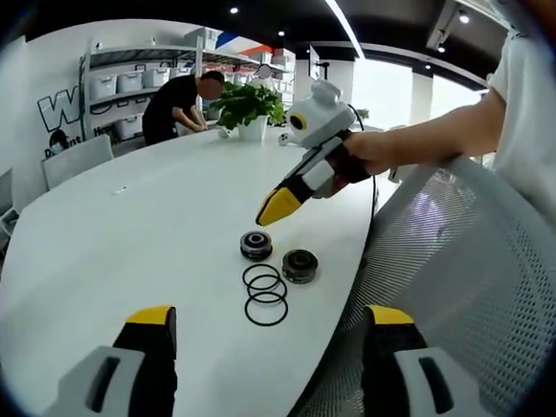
As for the spot at pixel (332, 159) and the spot at pixel (134, 222), the farther away is the spot at pixel (134, 222).
The distance from the camera to the spot at pixel (329, 155) comes out to 0.220m.
The distance from the camera to the spot at pixel (248, 236) comes out to 0.266m.
The distance from the camera to the spot at pixel (405, 112) is 4.130m.
Of the spot at pixel (333, 379) and the spot at pixel (403, 92), the one farther from the camera is the spot at pixel (403, 92).
Measured point to point, the spot at pixel (333, 379) and the spot at pixel (248, 236) are 0.201m apart.
The spot at pixel (134, 222) and the spot at pixel (329, 155) sit about 0.356m from each other.
